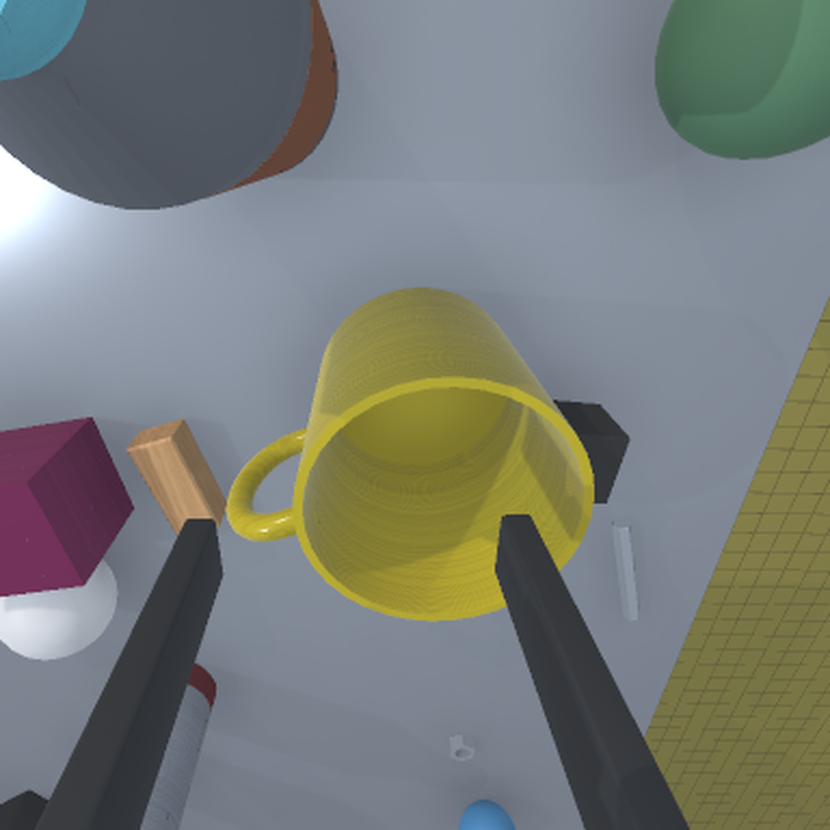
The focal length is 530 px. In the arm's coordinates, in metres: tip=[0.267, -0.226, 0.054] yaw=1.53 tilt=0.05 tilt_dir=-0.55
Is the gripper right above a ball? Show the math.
Ball: at (777, 70)
Going straight down, the gripper lands at: (363, 364)
Gap right in the image: about 0.111 m
Gap up in the image: about 0.107 m
Image right, in the arm's axes = (cos(yaw), sin(yaw)) = (cos(1.53), sin(1.53)) = (0.041, 0.999)
Image up, in the arm's axes = (-sin(yaw), cos(yaw)) = (-0.999, 0.041)
Move = gap right * image right + gap up * image up = 0.111 * (0.041, 0.999) + 0.107 * (-0.999, 0.041) = (-0.102, 0.115) m
New position = tip + move = (0.267, -0.226) + (-0.102, 0.115) = (0.165, -0.111) m
Distance to move = sqrt((-0.102)^2 + 0.115^2) = 0.154 m
Lined up (within 0.02 m)? 0.154 >= 0.02, so no
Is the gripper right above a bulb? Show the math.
Bulb: at (33, 614)
Going straight down, the gripper lands at: (363, 364)
Gap right in the image: about -0.156 m
Gap up in the image: about -0.109 m
Image right, in the arm's axes = (cos(yaw), sin(yaw)) = (cos(1.53), sin(1.53)) = (0.041, 0.999)
Image up, in the arm's axes = (-sin(yaw), cos(yaw)) = (-0.999, 0.041)
Move = gap right * image right + gap up * image up = -0.156 * (0.041, 0.999) + (-0.109) * (-0.999, 0.041) = (0.102, -0.160) m
New position = tip + move = (0.267, -0.226) + (0.102, -0.160) = (0.369, -0.386) m
Distance to move = sqrt(0.102^2 + (-0.160)^2) = 0.190 m
Lined up (within 0.02 m)? 0.190 >= 0.02, so no
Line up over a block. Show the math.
Block: at (178, 474)
Going straight down, the gripper lands at: (363, 364)
Gap right in the image: about -0.087 m
Gap up in the image: about -0.050 m
Image right, in the arm's axes = (cos(yaw), sin(yaw)) = (cos(1.53), sin(1.53)) = (0.041, 0.999)
Image up, in the arm's axes = (-sin(yaw), cos(yaw)) = (-0.999, 0.041)
Move = gap right * image right + gap up * image up = -0.087 * (0.041, 0.999) + (-0.050) * (-0.999, 0.041) = (0.046, -0.089) m
New position = tip + move = (0.267, -0.226) + (0.046, -0.089) = (0.313, -0.315) m
Distance to move = sqrt(0.046^2 + (-0.089)^2) = 0.100 m
Lined up to begin with (within 0.02 m)? 0.100 >= 0.02, so no
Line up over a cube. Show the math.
Cube: at (22, 511)
Going straight down, the gripper lands at: (363, 364)
Gap right in the image: about -0.138 m
Gap up in the image: about -0.045 m
Image right, in the arm's axes = (cos(yaw), sin(yaw)) = (cos(1.53), sin(1.53)) = (0.041, 0.999)
Image up, in the arm's axes = (-sin(yaw), cos(yaw)) = (-0.999, 0.041)
Move = gap right * image right + gap up * image up = -0.138 * (0.041, 0.999) + (-0.045) * (-0.999, 0.041) = (0.039, -0.140) m
New position = tip + move = (0.267, -0.226) + (0.039, -0.140) = (0.306, -0.366) m
Distance to move = sqrt(0.039^2 + (-0.140)^2) = 0.145 m
Lined up to begin with (within 0.02 m)? 0.145 >= 0.02, so no
